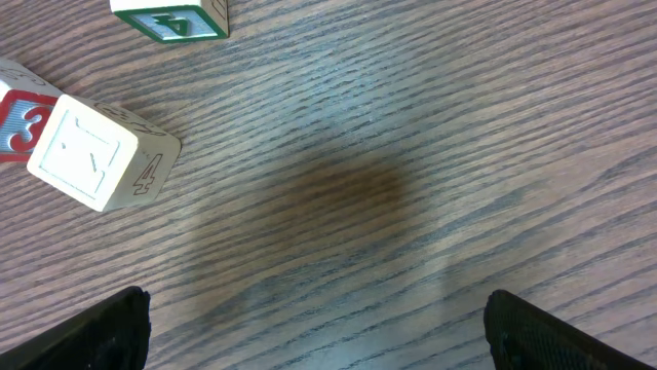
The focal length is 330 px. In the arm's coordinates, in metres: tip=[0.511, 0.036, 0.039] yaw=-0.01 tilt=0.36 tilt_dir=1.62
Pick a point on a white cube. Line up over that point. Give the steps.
White cube: pixel (106, 154)
Going straight down, the gripper lands at: (328, 260)
Offset right in the image ≈ -0.073 m
Offset up in the image ≈ 0.043 m
Image right, in the arm's axes = (cos(yaw), sin(yaw)) = (cos(-0.01), sin(-0.01)) = (1.000, -0.010)
Image up, in the arm's axes = (-sin(yaw), cos(yaw)) = (0.010, 1.000)
Move = offset right × image right + offset up × image up = -0.073 × (1.000, -0.010) + 0.043 × (0.010, 1.000) = (-0.073, 0.044) m
Target = tip + move = (0.511, 0.036) + (-0.073, 0.044) = (0.438, 0.080) m
Length of the move = √((-0.073)² + 0.044²) = 0.085 m
Lined up to begin with (within 0.02 m)? 0.085 ≥ 0.02, so no
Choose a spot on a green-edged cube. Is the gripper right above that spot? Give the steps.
Green-edged cube: pixel (177, 21)
Going straight down, the gripper lands at: (328, 260)
Offset right in the image ≈ -0.053 m
Offset up in the image ≈ 0.090 m
Image right, in the arm's axes = (cos(yaw), sin(yaw)) = (cos(-0.01), sin(-0.01)) = (1.000, -0.010)
Image up, in the arm's axes = (-sin(yaw), cos(yaw)) = (0.010, 1.000)
Move = offset right × image right + offset up × image up = -0.053 × (1.000, -0.010) + 0.090 × (0.010, 1.000) = (-0.052, 0.091) m
Target = tip + move = (0.511, 0.036) + (-0.052, 0.091) = (0.459, 0.127) m
Length of the move = √((-0.052)² + 0.091²) = 0.105 m
Lined up (within 0.02 m)? 0.105 ≥ 0.02, so no
